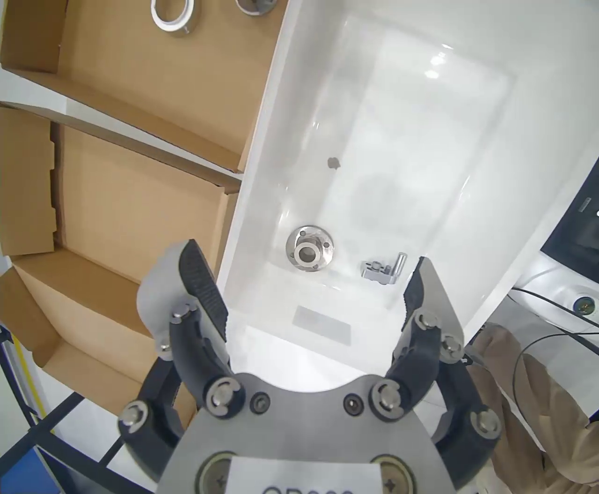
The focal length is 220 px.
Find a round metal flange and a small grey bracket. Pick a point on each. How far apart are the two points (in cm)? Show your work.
Round metal flange: pixel (310, 248), depth ≈ 26.2 cm
Small grey bracket: pixel (383, 270), depth ≈ 26.2 cm
Offset across the image ≈ 9.0 cm
Depth offset = 26.2 - 26.2 = 0.0 cm
Straight-line distance = √(offset across the image² + depth offset²) = √(9.0² + 0.0²) = 9.0 cm
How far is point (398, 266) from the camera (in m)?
0.257
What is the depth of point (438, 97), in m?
0.196
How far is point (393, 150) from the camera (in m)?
0.218
